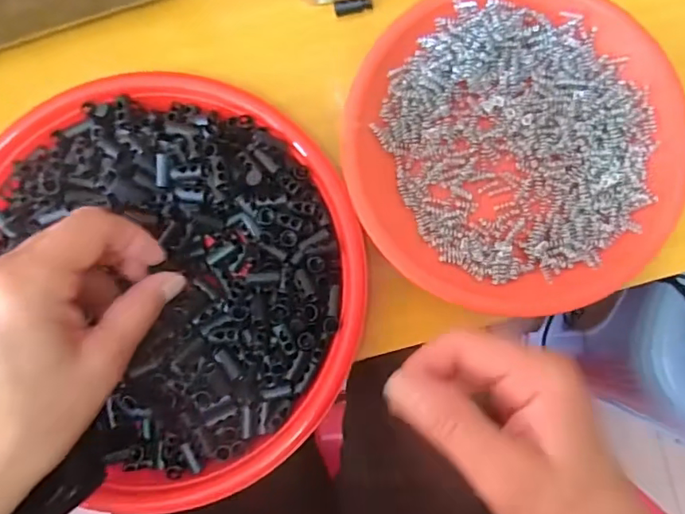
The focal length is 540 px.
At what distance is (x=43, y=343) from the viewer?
229 millimetres

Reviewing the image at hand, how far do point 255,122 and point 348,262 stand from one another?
97 mm

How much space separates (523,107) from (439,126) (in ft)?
0.170

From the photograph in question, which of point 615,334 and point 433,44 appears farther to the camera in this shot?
point 615,334

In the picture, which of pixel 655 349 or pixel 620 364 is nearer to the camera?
pixel 655 349

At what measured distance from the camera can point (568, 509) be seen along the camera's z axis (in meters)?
0.199

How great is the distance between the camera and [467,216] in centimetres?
31.9

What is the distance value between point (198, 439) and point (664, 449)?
0.734 m

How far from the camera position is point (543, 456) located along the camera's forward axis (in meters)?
0.207

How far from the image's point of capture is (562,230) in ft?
1.015

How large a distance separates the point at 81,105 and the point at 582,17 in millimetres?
296

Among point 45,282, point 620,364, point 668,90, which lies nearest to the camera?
point 45,282

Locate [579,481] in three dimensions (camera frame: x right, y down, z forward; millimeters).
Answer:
(91, 86, 202)

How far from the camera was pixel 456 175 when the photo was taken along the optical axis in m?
0.319

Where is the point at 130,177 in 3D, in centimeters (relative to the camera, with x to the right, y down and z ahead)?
(-11.7, -4.5, 31.2)

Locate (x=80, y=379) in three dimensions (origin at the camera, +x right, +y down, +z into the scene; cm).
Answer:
(-11.0, 5.1, 24.0)

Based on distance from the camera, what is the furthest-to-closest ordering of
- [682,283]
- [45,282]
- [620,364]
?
1. [620,364]
2. [682,283]
3. [45,282]

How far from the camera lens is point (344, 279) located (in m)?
0.308

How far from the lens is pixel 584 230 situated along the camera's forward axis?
305 millimetres

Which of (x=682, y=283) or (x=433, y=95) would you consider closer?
(x=433, y=95)

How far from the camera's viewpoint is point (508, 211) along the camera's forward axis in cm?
31.8

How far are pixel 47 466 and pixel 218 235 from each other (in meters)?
0.145

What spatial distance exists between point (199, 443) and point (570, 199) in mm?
256
